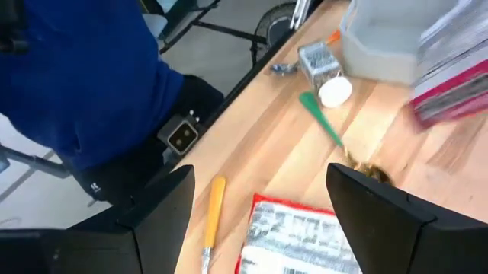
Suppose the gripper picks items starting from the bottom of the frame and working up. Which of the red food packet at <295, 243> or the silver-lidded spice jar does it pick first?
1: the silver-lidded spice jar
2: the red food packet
2
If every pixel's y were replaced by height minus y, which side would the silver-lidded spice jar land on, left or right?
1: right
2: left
1
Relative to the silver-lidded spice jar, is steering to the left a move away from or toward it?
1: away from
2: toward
1
